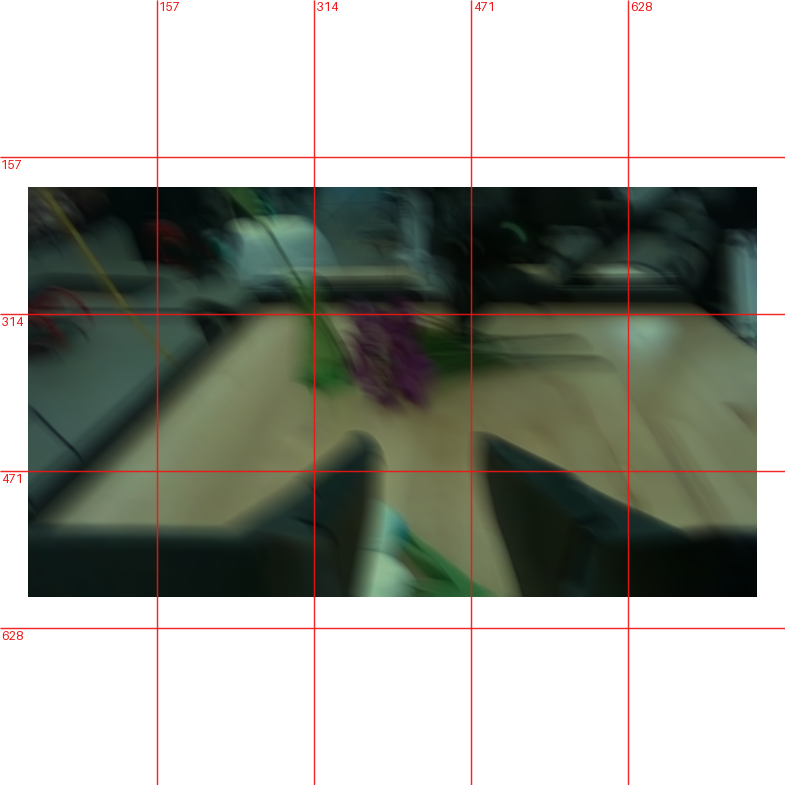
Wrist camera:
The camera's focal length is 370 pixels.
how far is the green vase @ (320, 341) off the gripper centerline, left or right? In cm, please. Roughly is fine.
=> left: 10
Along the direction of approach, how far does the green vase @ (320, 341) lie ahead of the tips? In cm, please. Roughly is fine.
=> 33
